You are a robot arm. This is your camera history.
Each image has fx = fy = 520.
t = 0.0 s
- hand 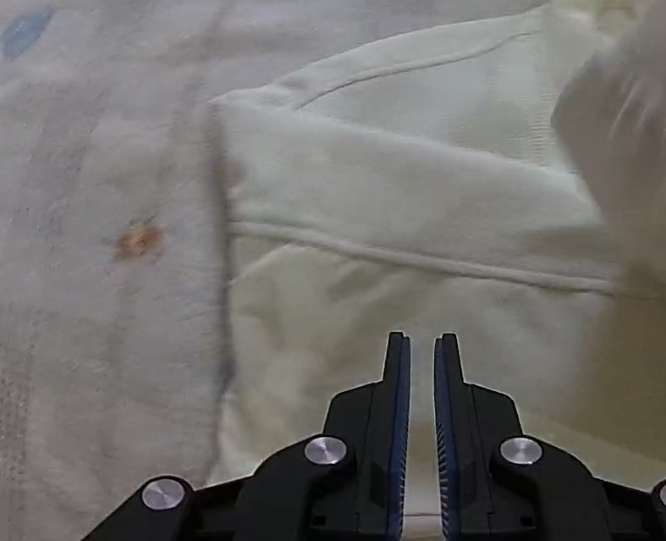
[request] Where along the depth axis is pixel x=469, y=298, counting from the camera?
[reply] Around 254 mm.
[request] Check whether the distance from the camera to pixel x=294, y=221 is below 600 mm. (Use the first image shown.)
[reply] Yes.
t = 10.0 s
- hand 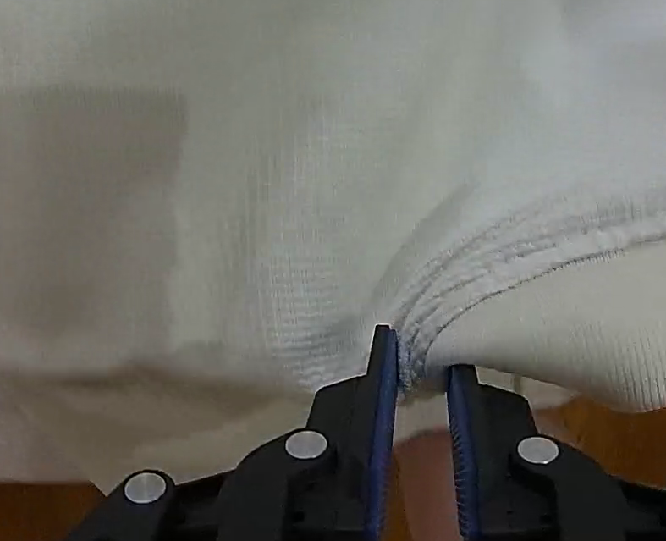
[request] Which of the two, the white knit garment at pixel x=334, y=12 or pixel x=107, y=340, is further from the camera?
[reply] Pixel x=107, y=340.
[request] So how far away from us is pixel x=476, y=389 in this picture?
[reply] Around 98 mm.
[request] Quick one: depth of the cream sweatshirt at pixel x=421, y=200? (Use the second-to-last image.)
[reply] Around 268 mm.
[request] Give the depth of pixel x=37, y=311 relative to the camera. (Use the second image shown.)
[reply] Around 153 mm.
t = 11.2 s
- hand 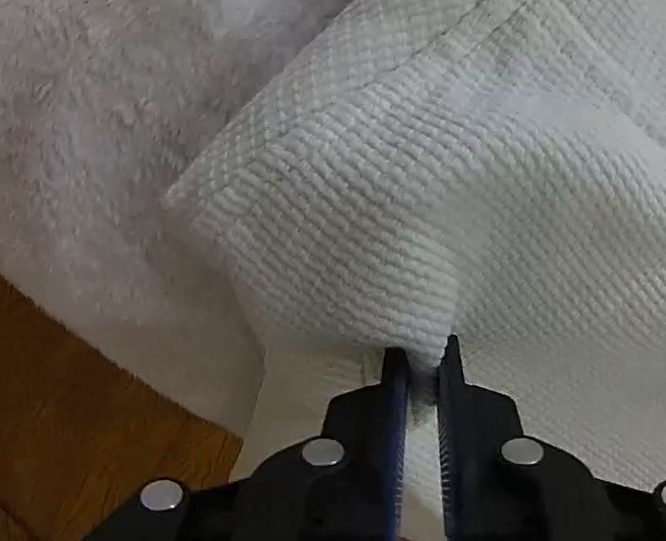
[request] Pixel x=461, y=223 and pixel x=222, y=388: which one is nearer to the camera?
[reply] Pixel x=461, y=223.
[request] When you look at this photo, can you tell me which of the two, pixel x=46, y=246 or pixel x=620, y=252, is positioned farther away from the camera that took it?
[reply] Pixel x=46, y=246.
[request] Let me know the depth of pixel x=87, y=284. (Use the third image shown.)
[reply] Around 132 mm.
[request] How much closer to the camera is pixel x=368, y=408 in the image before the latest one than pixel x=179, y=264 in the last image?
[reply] 37 mm.
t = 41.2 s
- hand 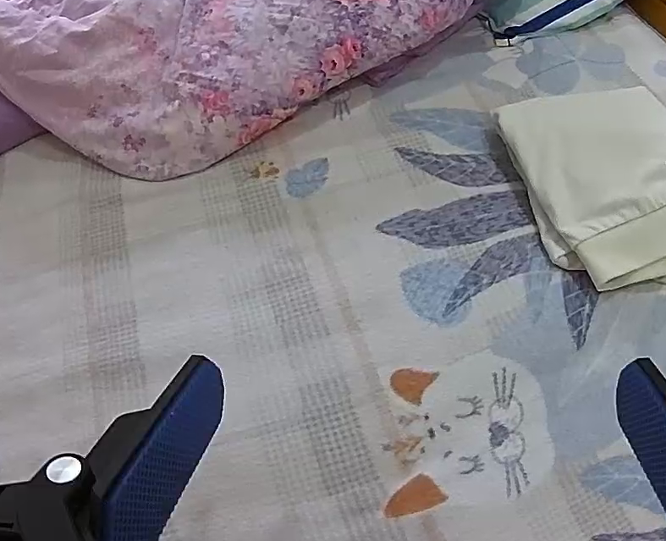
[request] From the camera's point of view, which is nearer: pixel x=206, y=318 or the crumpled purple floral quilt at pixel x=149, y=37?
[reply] Pixel x=206, y=318.
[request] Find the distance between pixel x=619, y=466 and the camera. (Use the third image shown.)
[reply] Around 128 mm.
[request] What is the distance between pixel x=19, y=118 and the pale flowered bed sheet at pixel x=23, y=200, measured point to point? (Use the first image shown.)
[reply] Around 68 mm.
